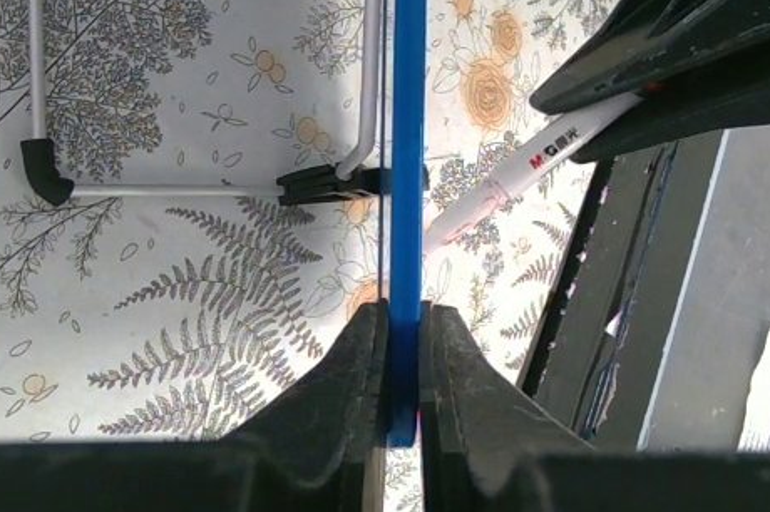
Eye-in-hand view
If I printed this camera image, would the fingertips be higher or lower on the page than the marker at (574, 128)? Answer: Lower
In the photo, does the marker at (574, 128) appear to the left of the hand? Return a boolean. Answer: False
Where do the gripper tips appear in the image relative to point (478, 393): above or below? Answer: Above
